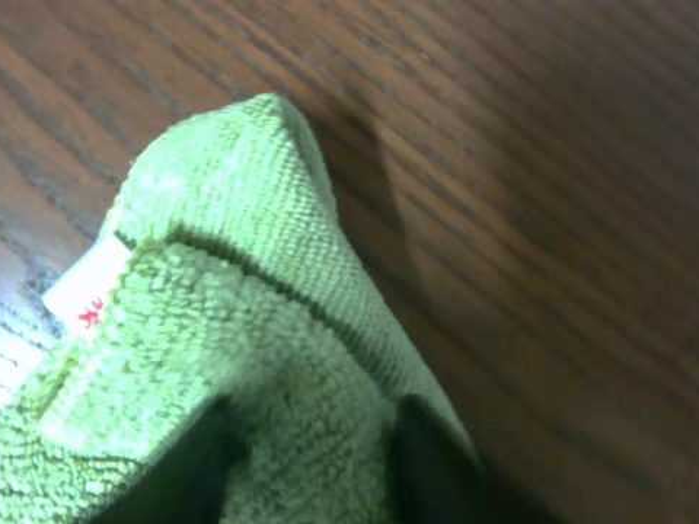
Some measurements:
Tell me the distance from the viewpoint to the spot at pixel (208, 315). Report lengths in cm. It's about 8.0 centimeters away.
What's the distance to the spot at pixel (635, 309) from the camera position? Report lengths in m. The spot at pixel (635, 309) sits about 0.135 meters away.
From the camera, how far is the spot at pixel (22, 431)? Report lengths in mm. The spot at pixel (22, 431) sits about 84 millimeters away.
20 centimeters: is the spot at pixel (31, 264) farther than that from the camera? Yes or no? no
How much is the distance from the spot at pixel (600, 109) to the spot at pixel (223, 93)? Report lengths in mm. Just about 101 millimeters.
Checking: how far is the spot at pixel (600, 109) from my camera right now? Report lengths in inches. It's 5.2 inches away.
